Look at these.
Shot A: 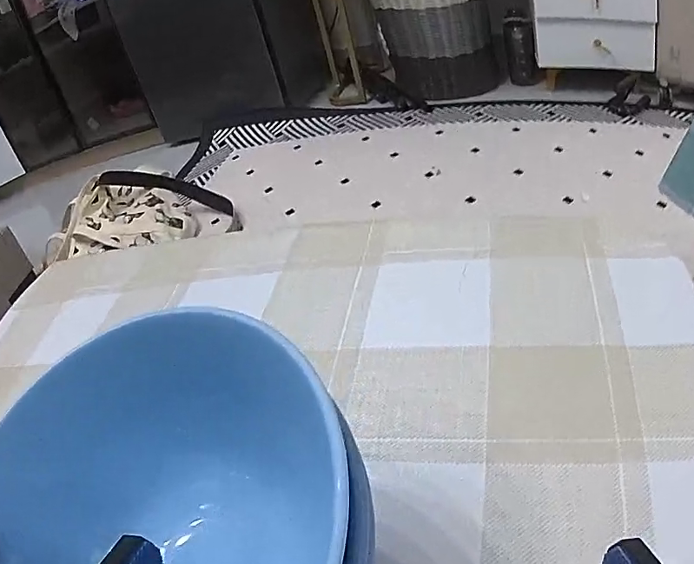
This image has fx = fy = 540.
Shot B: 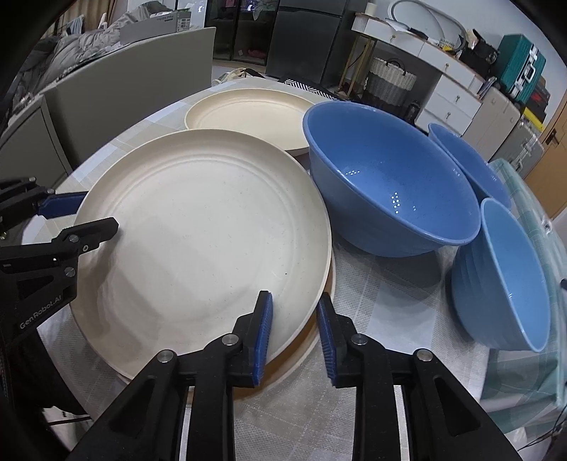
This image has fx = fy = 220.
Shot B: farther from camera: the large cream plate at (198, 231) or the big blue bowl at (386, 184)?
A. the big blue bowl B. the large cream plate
A
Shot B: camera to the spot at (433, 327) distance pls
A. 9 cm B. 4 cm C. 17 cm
C
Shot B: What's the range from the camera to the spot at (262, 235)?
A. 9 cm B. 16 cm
B
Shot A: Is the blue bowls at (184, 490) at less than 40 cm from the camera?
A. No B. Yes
B
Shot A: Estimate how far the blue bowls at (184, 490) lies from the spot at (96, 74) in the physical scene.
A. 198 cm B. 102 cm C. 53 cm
A
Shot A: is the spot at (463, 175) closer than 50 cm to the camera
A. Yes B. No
B
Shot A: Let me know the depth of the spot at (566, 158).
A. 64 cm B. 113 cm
B
